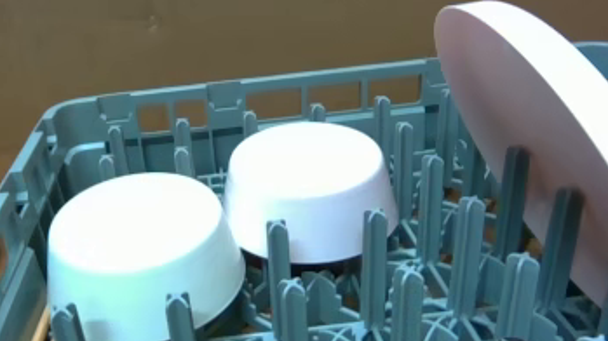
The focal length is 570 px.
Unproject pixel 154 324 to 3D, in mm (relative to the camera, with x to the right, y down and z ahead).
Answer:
(-78, 80, 286)

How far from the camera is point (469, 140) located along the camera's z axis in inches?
19.73

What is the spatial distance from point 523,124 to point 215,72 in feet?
1.155

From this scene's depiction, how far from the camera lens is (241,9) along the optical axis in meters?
0.572

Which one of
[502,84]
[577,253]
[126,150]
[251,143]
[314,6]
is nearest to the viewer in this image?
[502,84]

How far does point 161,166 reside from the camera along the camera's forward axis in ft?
1.619

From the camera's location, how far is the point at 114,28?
572 millimetres

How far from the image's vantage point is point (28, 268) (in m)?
0.333

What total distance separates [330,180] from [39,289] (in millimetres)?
199

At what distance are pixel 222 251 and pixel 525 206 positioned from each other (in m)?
0.199

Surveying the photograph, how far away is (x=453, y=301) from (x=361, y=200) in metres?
0.084

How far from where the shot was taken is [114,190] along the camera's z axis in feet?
1.093

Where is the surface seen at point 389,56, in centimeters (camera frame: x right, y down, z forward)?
(8.5, -11.8, 60.3)

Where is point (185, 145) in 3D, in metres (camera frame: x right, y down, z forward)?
(-0.104, -0.022, 0.485)

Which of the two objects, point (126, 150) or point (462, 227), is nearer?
point (462, 227)

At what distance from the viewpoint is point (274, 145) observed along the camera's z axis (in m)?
0.378

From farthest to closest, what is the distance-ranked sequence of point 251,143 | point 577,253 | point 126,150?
point 126,150, point 251,143, point 577,253

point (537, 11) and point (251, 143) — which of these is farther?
point (537, 11)

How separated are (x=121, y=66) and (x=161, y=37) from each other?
0.185 feet

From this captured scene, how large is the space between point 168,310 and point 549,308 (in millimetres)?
228

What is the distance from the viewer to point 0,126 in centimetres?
61.1

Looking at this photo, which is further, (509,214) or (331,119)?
(331,119)

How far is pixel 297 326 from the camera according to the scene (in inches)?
10.73
